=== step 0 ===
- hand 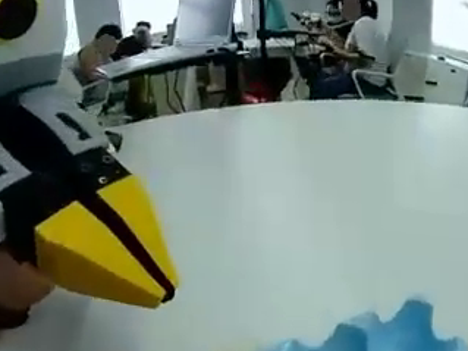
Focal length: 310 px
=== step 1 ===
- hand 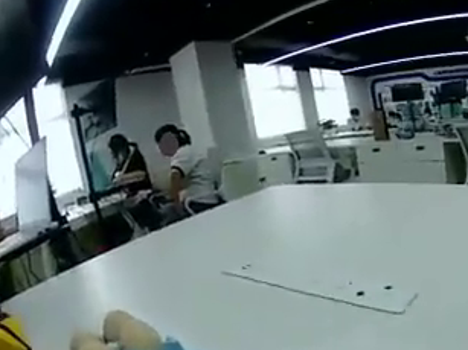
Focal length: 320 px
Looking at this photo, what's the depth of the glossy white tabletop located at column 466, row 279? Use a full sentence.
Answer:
The camera's distance to the glossy white tabletop located at column 466, row 279 comes out to 28.1 cm.
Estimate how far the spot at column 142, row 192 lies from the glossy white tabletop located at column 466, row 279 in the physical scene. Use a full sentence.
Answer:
The direct distance between the glossy white tabletop located at column 466, row 279 and the spot at column 142, row 192 works out to 237.3 cm.
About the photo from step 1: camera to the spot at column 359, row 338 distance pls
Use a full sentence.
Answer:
Looking through the camera, the spot at column 359, row 338 is about 24.5 cm away.
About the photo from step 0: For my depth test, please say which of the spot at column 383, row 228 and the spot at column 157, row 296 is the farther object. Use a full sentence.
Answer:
Comparing the spot at column 383, row 228 with the spot at column 157, row 296, the object at greater depth is the spot at column 383, row 228.
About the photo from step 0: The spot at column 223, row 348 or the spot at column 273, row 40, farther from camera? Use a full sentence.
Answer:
Of the spot at column 223, row 348 and the spot at column 273, row 40, the camera is farther from the spot at column 273, row 40.
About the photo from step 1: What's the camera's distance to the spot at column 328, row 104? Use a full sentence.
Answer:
The estimated depth of the spot at column 328, row 104 from the camera is 592.0 cm.
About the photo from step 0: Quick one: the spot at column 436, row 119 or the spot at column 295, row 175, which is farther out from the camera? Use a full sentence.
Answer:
Of the spot at column 295, row 175 and the spot at column 436, row 119, the camera is farther from the spot at column 436, row 119.
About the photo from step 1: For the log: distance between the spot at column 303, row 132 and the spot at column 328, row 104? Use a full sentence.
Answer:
The distance separating the spot at column 303, row 132 and the spot at column 328, row 104 is roughly 328.7 cm.
